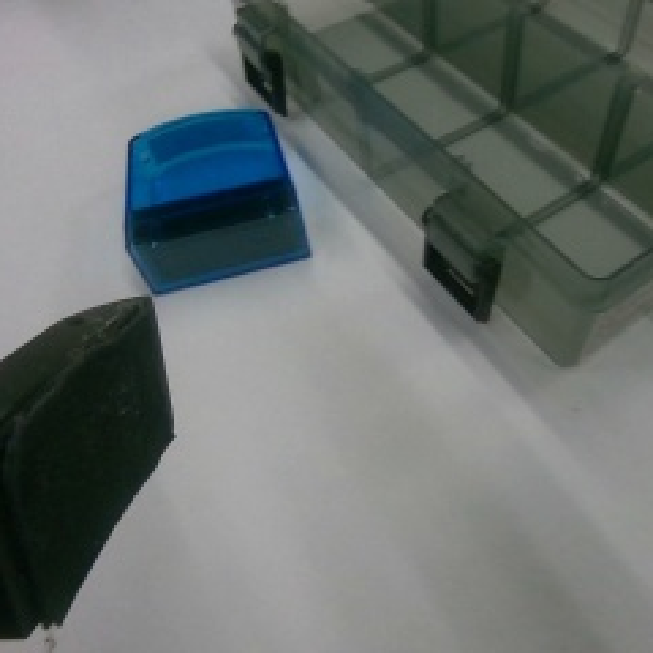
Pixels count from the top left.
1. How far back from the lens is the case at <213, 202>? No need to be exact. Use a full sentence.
The z-distance from the camera to the case at <213, 202> is 7 in.
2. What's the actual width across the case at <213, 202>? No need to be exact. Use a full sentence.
The case at <213, 202> has a width of 2 in.
